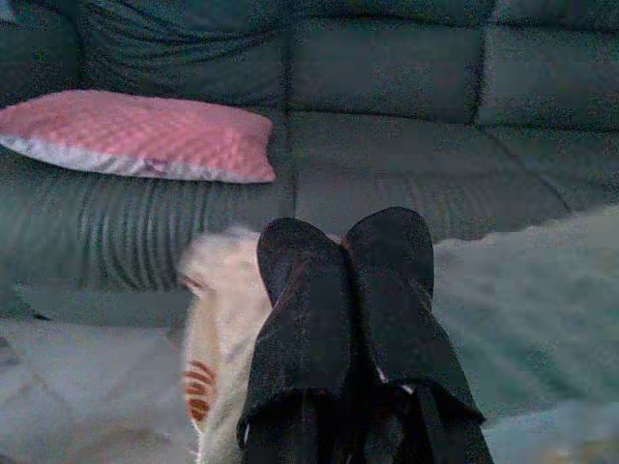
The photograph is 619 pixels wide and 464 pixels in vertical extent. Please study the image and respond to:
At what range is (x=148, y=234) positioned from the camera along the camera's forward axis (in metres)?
0.629

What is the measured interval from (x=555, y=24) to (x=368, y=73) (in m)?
0.517

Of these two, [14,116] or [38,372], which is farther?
[38,372]

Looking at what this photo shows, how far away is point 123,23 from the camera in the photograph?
89.8 centimetres

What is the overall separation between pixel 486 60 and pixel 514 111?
15.5 cm

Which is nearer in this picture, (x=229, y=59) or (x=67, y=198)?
(x=67, y=198)

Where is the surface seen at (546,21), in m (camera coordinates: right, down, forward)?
(0.610, -0.549, 1.026)

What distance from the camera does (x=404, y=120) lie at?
102.6 cm

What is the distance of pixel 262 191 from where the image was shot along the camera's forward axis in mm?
670

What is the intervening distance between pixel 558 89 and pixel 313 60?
65.6 cm

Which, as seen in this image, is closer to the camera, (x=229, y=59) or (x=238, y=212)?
(x=238, y=212)

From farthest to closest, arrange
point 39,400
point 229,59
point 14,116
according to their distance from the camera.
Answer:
point 229,59 → point 39,400 → point 14,116

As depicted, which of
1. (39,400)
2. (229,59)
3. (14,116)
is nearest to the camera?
(14,116)

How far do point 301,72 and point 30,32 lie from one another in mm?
603

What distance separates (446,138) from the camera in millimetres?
954

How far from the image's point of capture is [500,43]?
3.382ft

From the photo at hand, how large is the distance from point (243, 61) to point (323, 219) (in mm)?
537

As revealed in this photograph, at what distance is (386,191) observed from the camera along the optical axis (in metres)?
0.729

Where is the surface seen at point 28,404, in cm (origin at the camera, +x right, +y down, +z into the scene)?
(-59.4, 36.1, 81.4)

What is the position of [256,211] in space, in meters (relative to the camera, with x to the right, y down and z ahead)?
(-0.095, -0.033, 0.653)

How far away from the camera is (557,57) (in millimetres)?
1032

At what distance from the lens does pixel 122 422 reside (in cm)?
81.0

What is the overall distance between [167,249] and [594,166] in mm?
939
